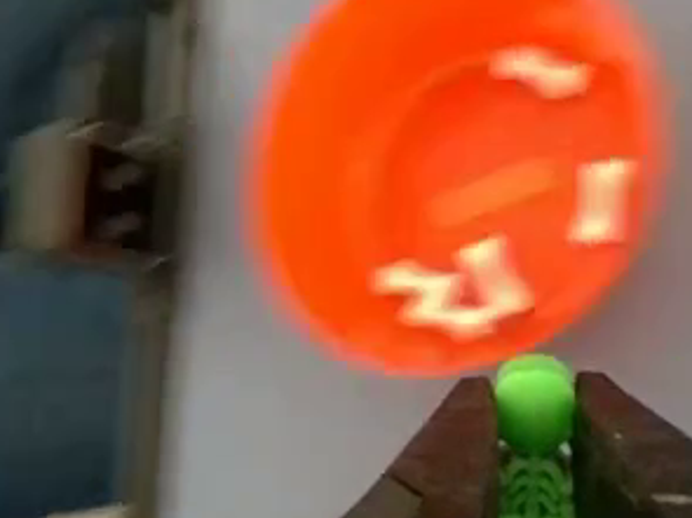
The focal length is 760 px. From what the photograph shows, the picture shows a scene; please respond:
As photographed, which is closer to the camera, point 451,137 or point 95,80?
point 451,137

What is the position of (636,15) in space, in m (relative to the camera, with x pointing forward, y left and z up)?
(0.225, -0.089, 0.075)

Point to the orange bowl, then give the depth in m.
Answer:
(458, 153), 0.246 m

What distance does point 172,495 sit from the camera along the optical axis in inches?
11.37

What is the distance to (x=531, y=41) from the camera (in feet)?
0.749

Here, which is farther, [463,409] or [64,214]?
[64,214]

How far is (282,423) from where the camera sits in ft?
0.881

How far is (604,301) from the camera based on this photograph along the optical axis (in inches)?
8.51

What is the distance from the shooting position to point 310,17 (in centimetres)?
29.0

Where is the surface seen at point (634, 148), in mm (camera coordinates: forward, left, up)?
(188, -74, 28)

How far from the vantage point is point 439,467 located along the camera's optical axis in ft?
0.245

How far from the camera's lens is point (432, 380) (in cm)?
24.1

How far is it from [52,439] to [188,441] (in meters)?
0.219

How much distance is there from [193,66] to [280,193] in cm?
10.7

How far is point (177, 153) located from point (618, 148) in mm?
167

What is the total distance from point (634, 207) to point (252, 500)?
0.546 feet

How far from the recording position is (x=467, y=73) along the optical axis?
0.246 m

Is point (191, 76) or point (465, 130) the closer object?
point (465, 130)

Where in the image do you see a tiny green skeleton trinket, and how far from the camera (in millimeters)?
(528,476), 91 millimeters
